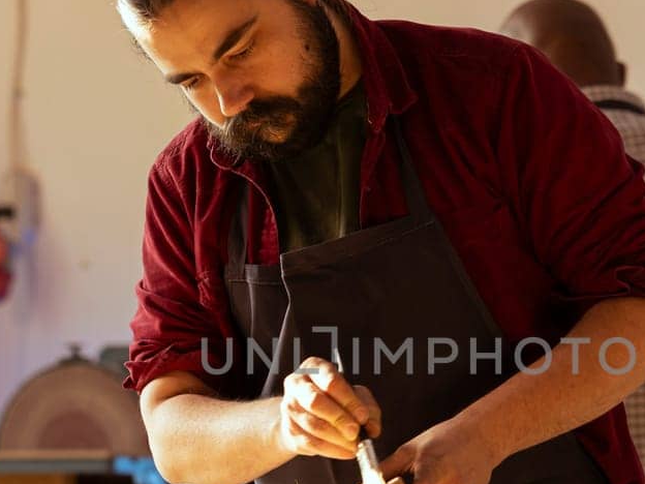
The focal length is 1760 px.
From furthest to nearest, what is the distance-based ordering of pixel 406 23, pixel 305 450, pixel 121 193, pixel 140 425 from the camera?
pixel 121 193 → pixel 140 425 → pixel 406 23 → pixel 305 450

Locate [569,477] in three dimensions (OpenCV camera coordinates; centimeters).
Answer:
(26, 25, 185)

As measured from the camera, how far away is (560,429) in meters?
1.76

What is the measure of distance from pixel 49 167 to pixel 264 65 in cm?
351

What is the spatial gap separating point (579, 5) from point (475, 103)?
142 cm

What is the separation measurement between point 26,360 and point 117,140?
0.71m

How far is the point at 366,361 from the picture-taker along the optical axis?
1.92 metres

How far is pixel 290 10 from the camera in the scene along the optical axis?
1.91 metres

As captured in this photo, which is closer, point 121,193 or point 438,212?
point 438,212

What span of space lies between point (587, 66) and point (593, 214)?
1374mm

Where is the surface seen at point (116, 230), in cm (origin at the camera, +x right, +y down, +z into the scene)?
(-60, -3, 520)

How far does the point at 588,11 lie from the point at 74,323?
2373 millimetres

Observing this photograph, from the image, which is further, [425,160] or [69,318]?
[69,318]

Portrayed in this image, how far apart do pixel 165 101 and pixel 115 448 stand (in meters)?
1.26

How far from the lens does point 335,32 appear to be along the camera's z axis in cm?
199

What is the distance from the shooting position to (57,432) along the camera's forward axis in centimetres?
439

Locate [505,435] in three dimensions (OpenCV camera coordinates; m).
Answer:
(0.18, 0.19, 1.71)

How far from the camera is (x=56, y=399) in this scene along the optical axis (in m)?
4.39

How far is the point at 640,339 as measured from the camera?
71.4 inches

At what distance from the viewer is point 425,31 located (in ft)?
6.68

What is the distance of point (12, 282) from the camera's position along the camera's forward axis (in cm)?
530

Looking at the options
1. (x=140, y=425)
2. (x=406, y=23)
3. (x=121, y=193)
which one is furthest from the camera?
(x=121, y=193)

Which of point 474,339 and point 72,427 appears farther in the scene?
point 72,427
